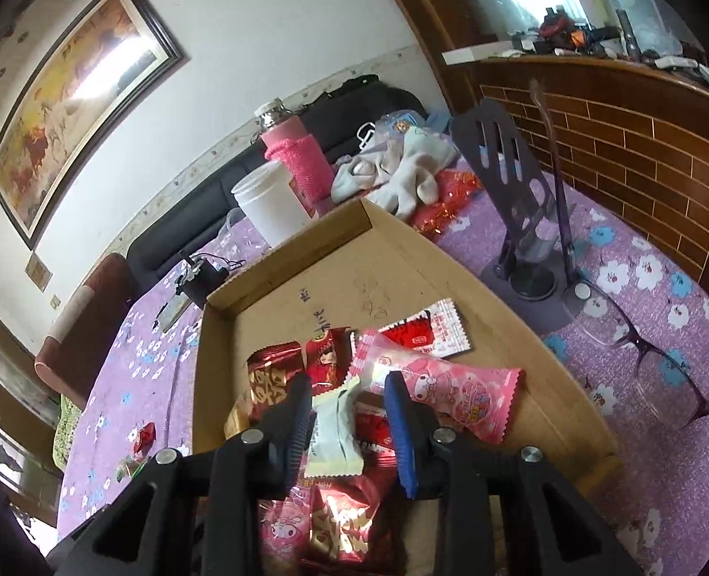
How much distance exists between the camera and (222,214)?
4.408 feet

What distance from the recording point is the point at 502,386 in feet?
0.408

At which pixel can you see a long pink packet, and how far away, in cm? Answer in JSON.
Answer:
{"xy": [441, 387], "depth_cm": 13.2}

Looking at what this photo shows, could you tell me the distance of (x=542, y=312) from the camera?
0.520 feet

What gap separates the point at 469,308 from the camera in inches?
6.69

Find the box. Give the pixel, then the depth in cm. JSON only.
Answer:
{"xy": [399, 254], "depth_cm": 25.7}

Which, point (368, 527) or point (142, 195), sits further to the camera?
point (142, 195)

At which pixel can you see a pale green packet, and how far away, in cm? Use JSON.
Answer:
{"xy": [335, 435], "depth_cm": 12.8}

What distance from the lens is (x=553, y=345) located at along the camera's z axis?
141 millimetres

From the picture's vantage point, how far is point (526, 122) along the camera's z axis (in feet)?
2.428

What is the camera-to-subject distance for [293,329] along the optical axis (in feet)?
0.813

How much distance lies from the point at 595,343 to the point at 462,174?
0.207m

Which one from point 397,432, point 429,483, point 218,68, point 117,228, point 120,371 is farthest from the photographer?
point 117,228

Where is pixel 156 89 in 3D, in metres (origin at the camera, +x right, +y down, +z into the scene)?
(-1.099, -1.147, 1.066)

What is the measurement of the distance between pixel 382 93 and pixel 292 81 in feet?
1.638

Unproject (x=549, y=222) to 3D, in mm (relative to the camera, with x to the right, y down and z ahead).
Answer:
(116, -40, 143)

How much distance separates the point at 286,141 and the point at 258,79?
4.248ft

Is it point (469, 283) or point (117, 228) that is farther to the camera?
point (117, 228)

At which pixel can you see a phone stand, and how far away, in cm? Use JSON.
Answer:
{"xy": [513, 183], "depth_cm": 12.9}

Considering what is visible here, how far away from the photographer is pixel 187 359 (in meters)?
0.307

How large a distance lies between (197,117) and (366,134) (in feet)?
3.129
